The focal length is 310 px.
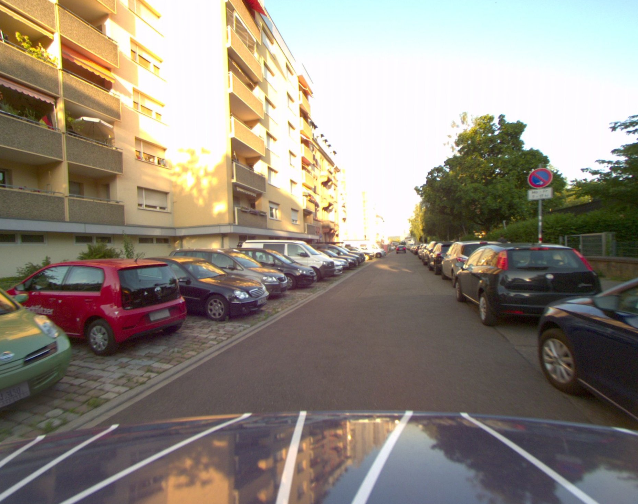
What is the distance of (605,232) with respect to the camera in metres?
14.3

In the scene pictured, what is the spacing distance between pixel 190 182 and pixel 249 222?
14.1 feet

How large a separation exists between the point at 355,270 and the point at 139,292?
17370 mm

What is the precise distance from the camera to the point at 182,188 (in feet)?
63.1

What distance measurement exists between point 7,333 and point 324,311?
6.15 m

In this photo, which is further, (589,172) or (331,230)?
(331,230)

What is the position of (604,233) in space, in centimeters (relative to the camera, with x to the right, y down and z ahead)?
(1236, -77, 1433)

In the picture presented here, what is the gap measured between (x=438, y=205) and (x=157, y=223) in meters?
24.4

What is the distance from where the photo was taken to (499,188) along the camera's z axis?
84.6ft

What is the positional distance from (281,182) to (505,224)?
18153 mm

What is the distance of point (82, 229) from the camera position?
43.8 feet

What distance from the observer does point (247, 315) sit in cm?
730

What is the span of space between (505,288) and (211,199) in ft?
55.6

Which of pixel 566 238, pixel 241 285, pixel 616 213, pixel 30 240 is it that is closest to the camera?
pixel 241 285

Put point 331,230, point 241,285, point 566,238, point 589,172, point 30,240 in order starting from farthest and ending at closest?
point 331,230 → point 589,172 → point 566,238 → point 30,240 → point 241,285

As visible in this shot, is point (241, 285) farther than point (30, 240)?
No

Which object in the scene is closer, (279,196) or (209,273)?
(209,273)

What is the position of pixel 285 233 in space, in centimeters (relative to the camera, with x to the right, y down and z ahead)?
(-284, -150, 2563)

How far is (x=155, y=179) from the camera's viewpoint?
715 inches

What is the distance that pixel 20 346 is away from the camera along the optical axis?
3241 mm

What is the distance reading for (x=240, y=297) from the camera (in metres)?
7.21

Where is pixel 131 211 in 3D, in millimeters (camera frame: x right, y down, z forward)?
(-10226, -2186, 16525)

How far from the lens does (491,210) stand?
1031 inches
